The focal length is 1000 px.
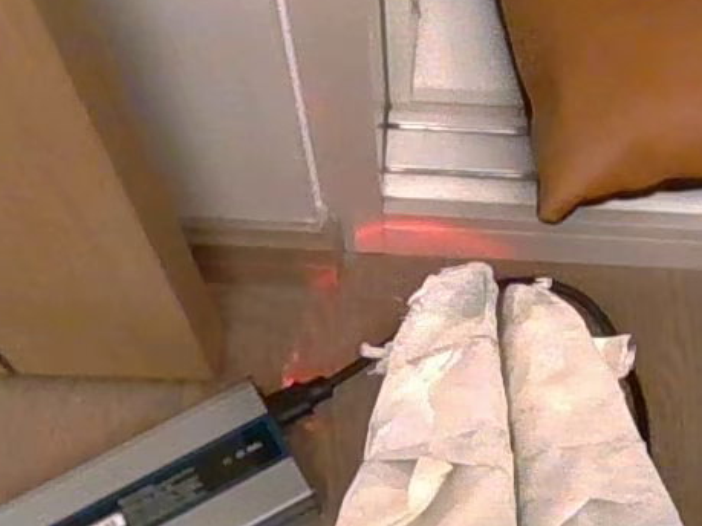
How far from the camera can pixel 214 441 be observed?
72.1cm

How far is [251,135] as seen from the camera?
70.7 cm

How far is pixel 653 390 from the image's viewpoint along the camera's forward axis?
2.539ft

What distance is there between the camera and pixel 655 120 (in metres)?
0.682

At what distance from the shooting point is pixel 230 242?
81.2 centimetres

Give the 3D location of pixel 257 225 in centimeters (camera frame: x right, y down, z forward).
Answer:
(-7.4, -2.9, 80.1)

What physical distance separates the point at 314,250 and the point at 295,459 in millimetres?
168

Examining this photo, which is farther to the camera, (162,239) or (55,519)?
(55,519)

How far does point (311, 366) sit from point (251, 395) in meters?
0.083

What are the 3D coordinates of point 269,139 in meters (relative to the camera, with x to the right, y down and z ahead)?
(-0.056, -0.086, 0.711)

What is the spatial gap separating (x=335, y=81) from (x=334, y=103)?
0.072 feet

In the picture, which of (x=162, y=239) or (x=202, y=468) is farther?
(x=202, y=468)

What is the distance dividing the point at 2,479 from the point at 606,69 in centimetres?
54.8

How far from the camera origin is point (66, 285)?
65.2 cm

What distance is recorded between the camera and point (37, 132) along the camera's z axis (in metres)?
0.511

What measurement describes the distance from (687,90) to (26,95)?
0.434m

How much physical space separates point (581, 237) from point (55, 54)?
1.584 ft

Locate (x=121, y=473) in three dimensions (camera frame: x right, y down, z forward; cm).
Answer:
(-16.5, 15.2, 71.4)

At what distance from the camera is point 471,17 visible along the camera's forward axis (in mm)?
875

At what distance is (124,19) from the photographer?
24.03 inches
